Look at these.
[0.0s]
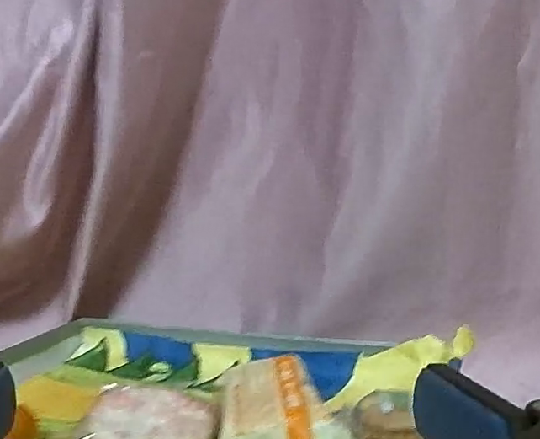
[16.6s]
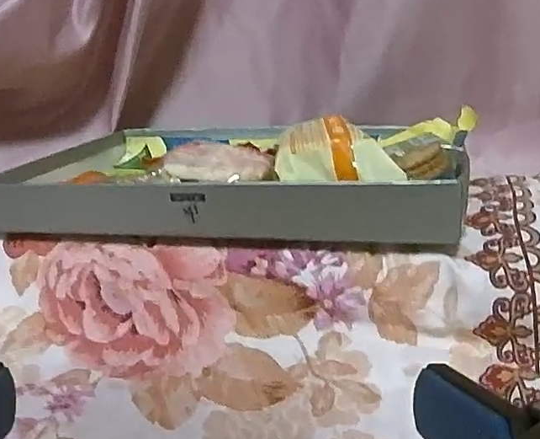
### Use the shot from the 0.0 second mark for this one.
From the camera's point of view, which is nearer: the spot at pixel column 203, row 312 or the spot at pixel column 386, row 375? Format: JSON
{"result": "spot at pixel column 386, row 375"}

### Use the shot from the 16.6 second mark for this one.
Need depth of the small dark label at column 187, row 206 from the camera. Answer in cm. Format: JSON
{"result_cm": 38.2}

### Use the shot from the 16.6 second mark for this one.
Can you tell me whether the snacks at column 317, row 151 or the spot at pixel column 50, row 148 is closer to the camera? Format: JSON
{"result": "snacks at column 317, row 151"}

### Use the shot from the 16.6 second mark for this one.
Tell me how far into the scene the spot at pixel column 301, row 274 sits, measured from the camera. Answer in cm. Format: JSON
{"result_cm": 37.7}

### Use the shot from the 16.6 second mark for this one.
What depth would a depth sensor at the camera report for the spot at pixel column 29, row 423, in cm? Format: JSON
{"result_cm": 32.9}

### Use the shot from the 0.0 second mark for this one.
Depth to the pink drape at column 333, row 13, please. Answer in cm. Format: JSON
{"result_cm": 56.2}

